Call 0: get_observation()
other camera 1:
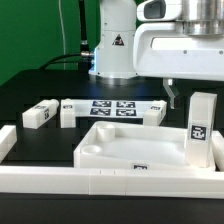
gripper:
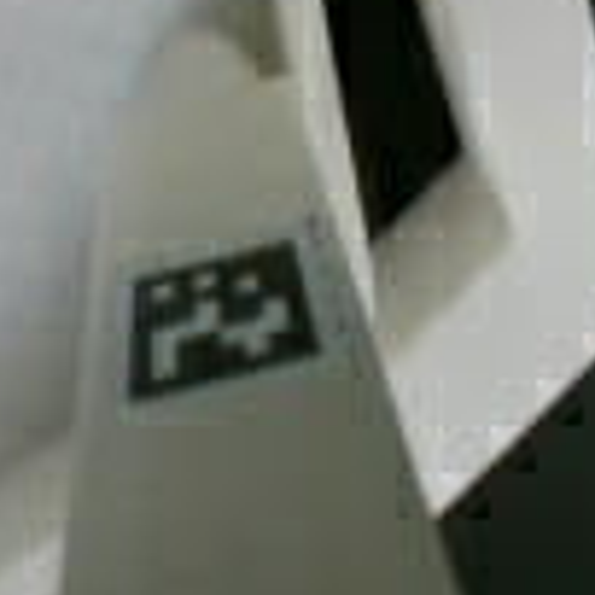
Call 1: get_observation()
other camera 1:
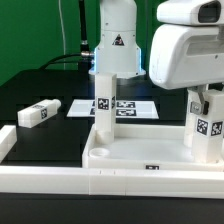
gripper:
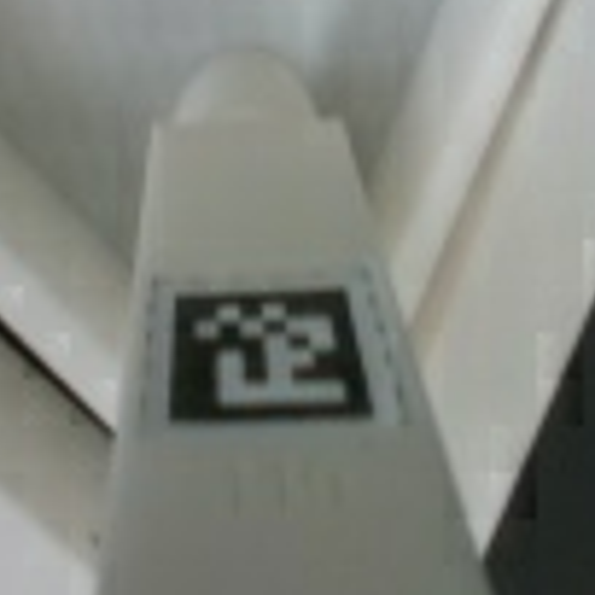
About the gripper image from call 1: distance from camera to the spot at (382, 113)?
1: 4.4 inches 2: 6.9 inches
2
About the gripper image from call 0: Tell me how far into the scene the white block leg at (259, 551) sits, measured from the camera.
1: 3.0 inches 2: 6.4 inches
1
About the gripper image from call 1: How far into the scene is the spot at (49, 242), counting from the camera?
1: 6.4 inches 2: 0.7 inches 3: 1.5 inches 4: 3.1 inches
1
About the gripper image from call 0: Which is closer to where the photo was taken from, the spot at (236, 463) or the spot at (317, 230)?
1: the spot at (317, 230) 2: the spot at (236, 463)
2
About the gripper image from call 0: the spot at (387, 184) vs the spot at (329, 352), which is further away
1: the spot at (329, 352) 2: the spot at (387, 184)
2
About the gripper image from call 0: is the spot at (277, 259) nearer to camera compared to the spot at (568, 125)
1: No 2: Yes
2
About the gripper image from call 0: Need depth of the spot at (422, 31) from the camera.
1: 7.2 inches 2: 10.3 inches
1
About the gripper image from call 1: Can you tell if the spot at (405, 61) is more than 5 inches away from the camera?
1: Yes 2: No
1
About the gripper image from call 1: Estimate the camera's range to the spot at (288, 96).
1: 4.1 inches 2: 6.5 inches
2
